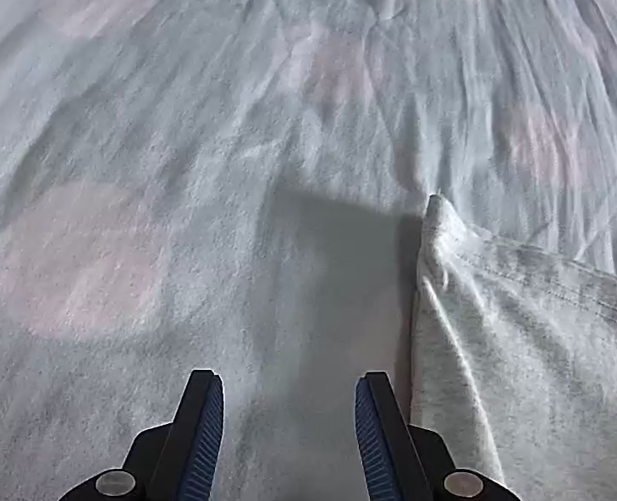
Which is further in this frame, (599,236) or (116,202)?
(599,236)

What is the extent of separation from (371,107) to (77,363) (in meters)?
0.200

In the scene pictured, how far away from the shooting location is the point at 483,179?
27.4 cm

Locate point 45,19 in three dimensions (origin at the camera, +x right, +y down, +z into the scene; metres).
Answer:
(-0.156, -0.138, 0.259)

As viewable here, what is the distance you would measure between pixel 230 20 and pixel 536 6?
293mm

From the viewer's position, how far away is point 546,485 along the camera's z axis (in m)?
0.188

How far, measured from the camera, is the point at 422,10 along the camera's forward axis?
346mm

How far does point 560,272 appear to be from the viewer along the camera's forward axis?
0.234 meters

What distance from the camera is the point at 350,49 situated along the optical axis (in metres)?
0.302

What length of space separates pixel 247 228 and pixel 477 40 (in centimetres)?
24.4

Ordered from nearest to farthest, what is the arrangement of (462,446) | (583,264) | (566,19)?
(462,446) < (583,264) < (566,19)

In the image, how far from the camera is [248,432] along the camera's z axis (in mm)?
177

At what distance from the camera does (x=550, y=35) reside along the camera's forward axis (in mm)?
383

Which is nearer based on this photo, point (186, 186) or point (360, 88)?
point (186, 186)

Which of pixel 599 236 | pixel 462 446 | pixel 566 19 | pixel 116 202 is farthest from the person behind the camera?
pixel 566 19

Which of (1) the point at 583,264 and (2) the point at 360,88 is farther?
(2) the point at 360,88

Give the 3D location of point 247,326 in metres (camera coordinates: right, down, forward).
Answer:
(-0.023, 0.029, 0.198)

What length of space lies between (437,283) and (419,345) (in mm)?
29

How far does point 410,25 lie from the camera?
33.3 cm

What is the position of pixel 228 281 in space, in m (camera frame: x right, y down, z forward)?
(-0.032, 0.012, 0.206)

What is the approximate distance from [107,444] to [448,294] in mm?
146

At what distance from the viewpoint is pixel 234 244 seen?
0.704ft

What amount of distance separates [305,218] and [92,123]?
112 mm
